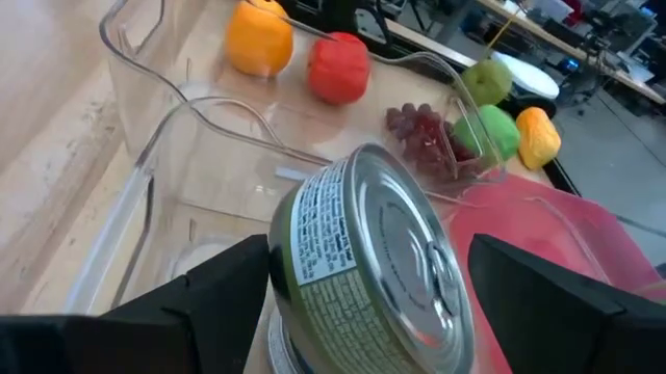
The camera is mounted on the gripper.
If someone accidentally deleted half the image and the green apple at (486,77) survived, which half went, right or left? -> left
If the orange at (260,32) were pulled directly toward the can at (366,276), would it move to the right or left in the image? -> right
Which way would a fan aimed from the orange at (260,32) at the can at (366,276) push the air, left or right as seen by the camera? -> right
